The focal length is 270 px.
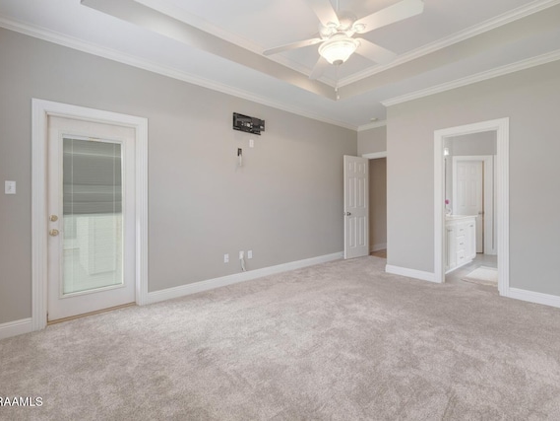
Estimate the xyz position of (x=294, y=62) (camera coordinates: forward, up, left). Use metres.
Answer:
(3.61, 1.95, -0.19)

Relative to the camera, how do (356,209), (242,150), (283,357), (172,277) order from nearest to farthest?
1. (283,357)
2. (172,277)
3. (242,150)
4. (356,209)

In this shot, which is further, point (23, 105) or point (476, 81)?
point (476, 81)

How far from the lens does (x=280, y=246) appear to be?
451 cm

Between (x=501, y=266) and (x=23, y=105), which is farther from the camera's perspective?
(x=501, y=266)

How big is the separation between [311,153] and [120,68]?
318 cm

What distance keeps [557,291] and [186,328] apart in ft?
13.0

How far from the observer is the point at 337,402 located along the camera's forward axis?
160cm

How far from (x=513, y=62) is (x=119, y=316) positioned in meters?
5.17

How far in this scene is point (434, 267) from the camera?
4.07 meters

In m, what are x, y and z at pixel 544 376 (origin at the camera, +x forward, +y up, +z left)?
(1.88, -1.10, -1.75)

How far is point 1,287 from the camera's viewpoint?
2.27 metres

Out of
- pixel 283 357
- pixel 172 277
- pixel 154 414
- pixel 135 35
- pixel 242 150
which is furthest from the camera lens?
pixel 242 150

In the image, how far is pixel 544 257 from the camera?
320cm

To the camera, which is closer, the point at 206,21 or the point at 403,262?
the point at 206,21

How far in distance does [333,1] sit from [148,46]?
1856 millimetres

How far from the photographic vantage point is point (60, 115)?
2563 millimetres

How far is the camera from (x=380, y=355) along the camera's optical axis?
209 cm

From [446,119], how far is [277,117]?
244 centimetres

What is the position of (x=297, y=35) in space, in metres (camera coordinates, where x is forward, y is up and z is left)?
(3.08, 1.96, -0.19)

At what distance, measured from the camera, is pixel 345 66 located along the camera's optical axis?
3775mm

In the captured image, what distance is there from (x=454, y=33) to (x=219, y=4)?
99.9 inches

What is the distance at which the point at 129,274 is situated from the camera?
3046 mm
